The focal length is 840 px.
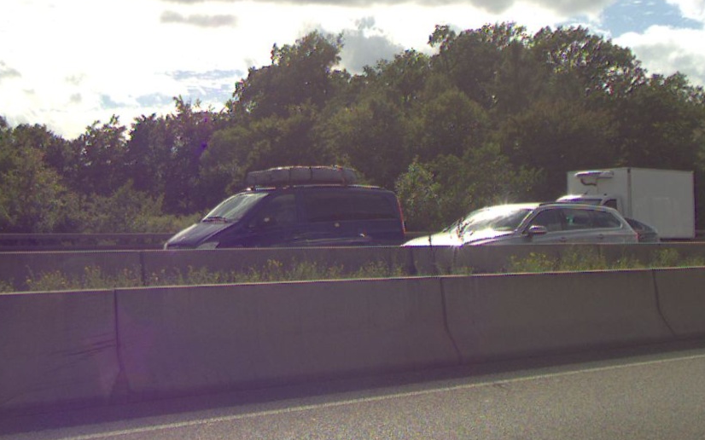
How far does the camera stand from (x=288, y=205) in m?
16.2

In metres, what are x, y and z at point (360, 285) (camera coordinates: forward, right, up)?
(7.91, 0.05, -0.58)

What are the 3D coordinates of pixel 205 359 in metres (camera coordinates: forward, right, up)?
(6.65, -1.17, -1.07)

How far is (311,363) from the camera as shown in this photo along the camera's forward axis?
7.27m

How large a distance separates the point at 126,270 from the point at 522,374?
3574mm

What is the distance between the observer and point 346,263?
27.5 feet

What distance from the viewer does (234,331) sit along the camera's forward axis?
6.92m

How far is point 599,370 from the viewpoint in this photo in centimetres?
810

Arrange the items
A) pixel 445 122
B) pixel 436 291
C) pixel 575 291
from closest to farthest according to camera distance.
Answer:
pixel 436 291, pixel 575 291, pixel 445 122

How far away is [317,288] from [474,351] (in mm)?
1838

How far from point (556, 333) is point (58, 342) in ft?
17.9

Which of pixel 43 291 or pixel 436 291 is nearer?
pixel 43 291

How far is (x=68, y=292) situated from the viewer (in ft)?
19.7

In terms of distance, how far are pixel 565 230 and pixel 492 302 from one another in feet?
18.5

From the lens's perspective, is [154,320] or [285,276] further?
[285,276]

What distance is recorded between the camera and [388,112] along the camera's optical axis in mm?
71696

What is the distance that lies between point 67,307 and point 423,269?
382cm

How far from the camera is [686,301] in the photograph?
11.3 meters

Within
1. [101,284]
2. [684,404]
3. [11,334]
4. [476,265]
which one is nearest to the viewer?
[11,334]

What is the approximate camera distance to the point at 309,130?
42.9 metres

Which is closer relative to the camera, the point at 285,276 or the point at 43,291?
the point at 43,291

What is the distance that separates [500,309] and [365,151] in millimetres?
59309

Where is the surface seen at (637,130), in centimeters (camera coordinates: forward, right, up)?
(6690, 2033, 636)
